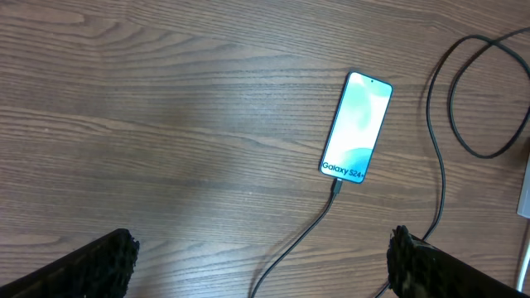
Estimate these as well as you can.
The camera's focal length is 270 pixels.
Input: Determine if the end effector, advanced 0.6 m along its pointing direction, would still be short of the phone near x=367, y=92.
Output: no
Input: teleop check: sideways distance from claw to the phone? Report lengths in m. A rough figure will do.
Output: right by 0.15
